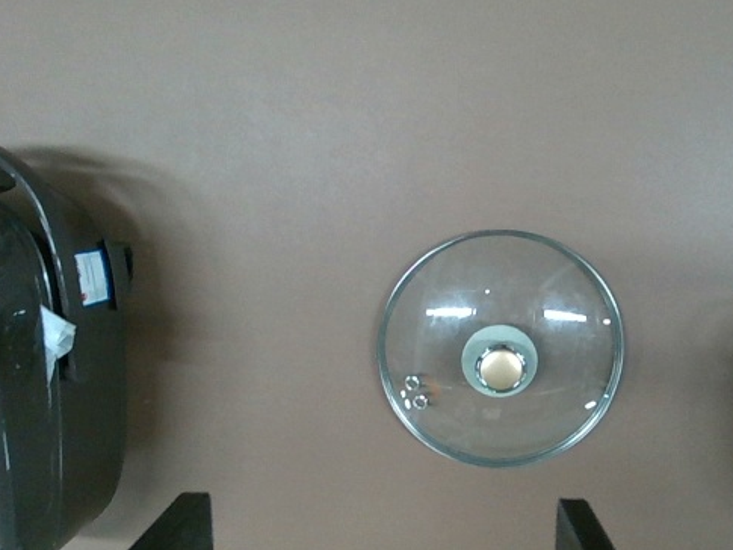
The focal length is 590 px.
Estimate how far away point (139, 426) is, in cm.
62.6
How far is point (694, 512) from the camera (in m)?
0.601
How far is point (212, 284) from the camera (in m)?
0.595
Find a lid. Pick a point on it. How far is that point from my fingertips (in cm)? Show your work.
Where the fingertips would meet: at (385, 530), depth: about 16.4 cm
Lid: at (499, 343), depth: about 54.0 cm
Forward = object depth - fingertip depth = 54.0 - 16.4 = 37.6 cm
Right of the fingertips: about 8.2 cm
Down from the fingertips: about -3.0 cm
Total distance = sqrt(forward^2 + right^2 + down^2) = sqrt(37.6^2 + 8.2^2 + (-3.0)^2) = 38.6 cm
